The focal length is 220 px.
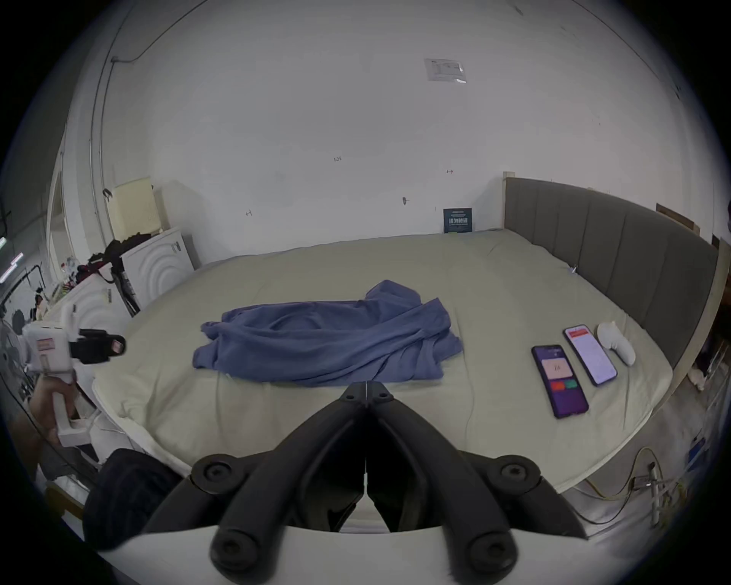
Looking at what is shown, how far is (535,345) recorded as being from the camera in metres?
0.345

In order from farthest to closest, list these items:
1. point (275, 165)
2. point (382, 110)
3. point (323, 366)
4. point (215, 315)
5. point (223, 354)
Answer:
point (275, 165), point (382, 110), point (215, 315), point (223, 354), point (323, 366)

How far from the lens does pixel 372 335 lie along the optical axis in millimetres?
422

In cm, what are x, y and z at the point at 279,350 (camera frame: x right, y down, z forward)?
(-18.2, 12.2, 42.0)

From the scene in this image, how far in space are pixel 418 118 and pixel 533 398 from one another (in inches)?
50.50

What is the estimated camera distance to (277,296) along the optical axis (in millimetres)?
675

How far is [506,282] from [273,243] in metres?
1.302

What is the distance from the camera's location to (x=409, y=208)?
3.769 feet

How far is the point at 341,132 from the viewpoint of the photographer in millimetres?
966

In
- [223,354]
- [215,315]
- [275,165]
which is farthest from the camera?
[275,165]

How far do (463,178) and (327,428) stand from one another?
1.315 meters

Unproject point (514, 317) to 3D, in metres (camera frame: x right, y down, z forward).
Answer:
(0.346, 0.058, 0.425)

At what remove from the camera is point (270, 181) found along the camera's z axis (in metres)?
1.114

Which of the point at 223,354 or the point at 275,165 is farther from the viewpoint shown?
the point at 275,165

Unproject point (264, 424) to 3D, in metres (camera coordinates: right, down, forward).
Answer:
(-0.167, 0.218, 0.290)

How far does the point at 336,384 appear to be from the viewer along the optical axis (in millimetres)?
359

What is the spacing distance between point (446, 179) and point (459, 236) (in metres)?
0.346

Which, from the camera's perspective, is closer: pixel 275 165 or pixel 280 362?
pixel 280 362

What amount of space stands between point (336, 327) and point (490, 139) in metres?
1.294

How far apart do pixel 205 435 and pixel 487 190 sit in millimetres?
1523

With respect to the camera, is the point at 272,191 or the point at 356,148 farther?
the point at 272,191

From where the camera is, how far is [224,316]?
1.902 ft

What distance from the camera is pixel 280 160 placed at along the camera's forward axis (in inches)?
41.41
